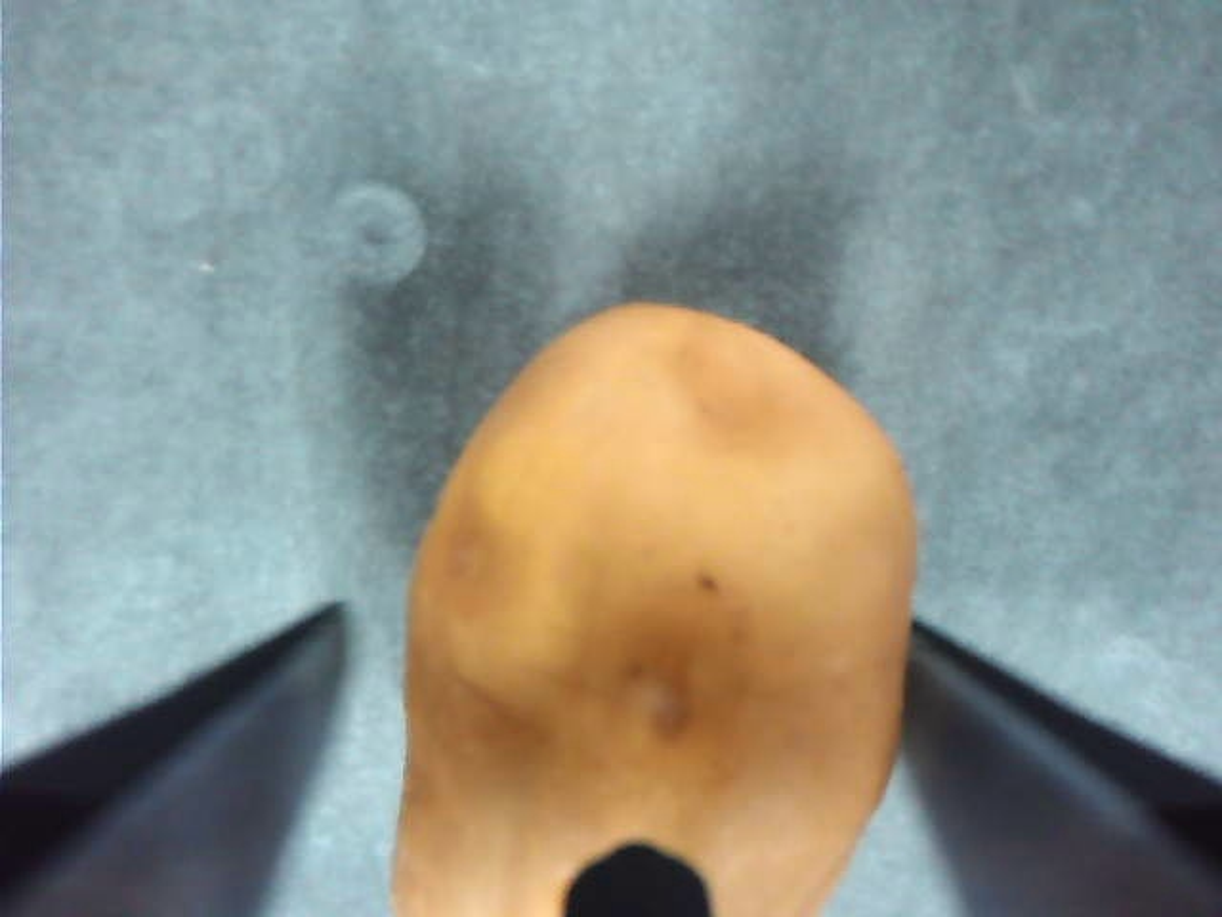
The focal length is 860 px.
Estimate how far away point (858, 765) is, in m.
0.101
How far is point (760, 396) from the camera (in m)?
0.103
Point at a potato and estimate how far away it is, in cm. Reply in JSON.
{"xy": [669, 554], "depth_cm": 9.2}
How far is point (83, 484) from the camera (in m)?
0.155
